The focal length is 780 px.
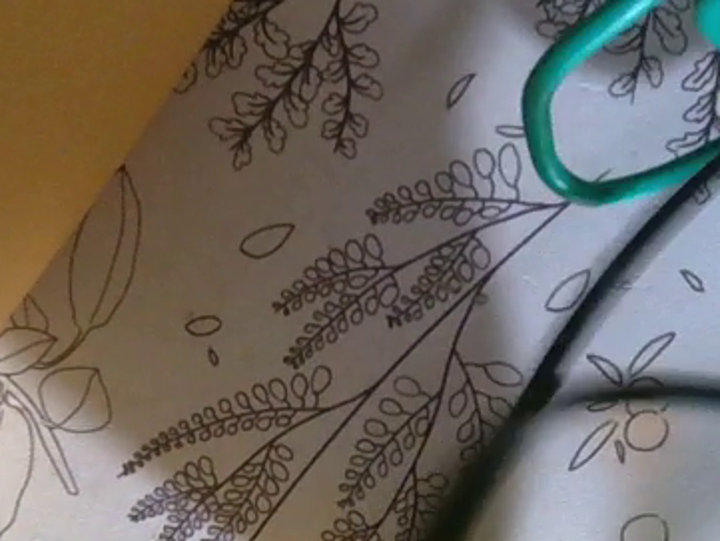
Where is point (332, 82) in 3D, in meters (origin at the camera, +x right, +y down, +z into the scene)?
(-0.003, -0.022, 0.096)

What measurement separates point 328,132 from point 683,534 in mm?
64

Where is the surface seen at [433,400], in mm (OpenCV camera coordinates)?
(9, 16, 93)

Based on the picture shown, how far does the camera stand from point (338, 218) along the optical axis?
0.312 feet

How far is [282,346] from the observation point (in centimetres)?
9.6

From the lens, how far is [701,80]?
0.089 metres

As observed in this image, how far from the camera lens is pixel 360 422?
0.308ft

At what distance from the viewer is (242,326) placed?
96 mm

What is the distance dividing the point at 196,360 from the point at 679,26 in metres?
0.070

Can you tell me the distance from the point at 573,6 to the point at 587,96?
0.035ft

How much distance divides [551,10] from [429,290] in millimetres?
36

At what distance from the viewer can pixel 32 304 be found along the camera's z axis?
3.93 inches

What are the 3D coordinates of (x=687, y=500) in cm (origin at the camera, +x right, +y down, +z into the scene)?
(3.9, 2.7, 8.8)

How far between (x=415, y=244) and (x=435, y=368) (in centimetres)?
1.5

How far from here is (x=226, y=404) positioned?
0.316 feet

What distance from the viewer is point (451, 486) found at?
92 millimetres

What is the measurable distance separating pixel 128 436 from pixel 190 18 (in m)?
0.051

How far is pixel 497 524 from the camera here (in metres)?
0.091
